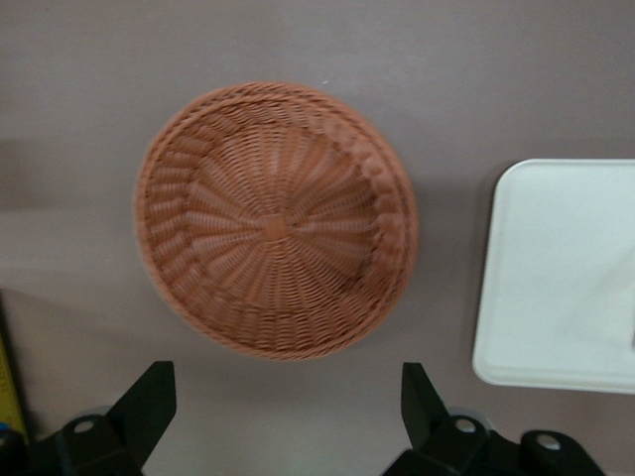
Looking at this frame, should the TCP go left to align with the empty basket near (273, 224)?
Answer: yes
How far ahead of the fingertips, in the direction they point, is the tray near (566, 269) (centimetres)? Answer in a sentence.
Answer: Along the tool axis, the tray near (566, 269) sits beyond the tool tip by 25.2 cm.
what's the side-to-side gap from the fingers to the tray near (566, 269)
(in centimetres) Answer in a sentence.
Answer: Measured left/right from the fingertips, the tray near (566, 269) sits 28.1 cm right.
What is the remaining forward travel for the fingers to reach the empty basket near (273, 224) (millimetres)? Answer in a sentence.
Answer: The axial distance from the jaws to the empty basket near (273, 224) is 278 mm.
